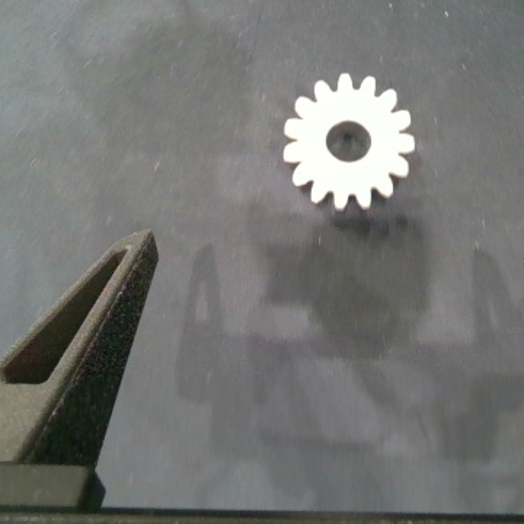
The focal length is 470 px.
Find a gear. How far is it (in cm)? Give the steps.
Position in the image: (348, 147)
Edge pixels: (349, 74), (349, 200)
Size in pixels = 200 − 74 = 126 px
Actual size ≈ 4.1 cm
Distance from the camera = focal length × actual size ÷ size in pixels = 470 × 4.1 ÷ 126 = 15.3 cm
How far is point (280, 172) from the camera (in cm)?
17.8
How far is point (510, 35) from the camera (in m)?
0.175
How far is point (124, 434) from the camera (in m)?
0.184
